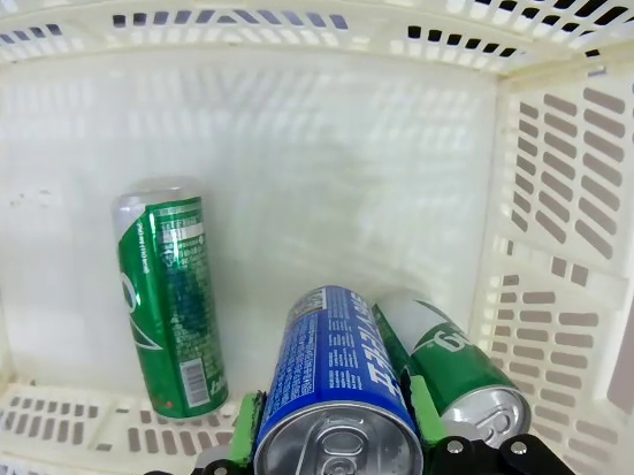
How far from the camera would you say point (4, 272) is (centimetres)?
about 24.4cm
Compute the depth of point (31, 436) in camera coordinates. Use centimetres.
about 19.6cm
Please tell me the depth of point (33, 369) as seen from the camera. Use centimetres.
about 25.9cm
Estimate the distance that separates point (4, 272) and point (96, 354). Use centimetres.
about 9.4cm
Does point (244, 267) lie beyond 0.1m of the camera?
yes
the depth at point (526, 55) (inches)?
about 7.7in
